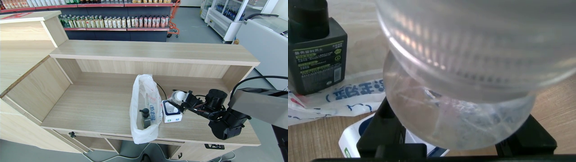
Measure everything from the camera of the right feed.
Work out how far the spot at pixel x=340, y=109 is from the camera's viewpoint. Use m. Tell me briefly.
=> Roughly 0.179 m from the viewpoint.
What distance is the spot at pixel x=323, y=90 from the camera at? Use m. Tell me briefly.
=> Depth: 0.207 m.
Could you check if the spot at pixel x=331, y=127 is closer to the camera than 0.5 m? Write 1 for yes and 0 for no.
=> 1
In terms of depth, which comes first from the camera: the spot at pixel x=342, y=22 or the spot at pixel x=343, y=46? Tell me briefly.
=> It looks like the spot at pixel x=343, y=46 is nearer.
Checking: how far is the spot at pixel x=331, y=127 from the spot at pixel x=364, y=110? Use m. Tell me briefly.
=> Close to 0.058 m.
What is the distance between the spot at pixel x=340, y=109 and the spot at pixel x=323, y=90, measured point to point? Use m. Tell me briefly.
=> ~0.055 m
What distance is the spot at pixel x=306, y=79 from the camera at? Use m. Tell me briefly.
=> Around 0.176 m.
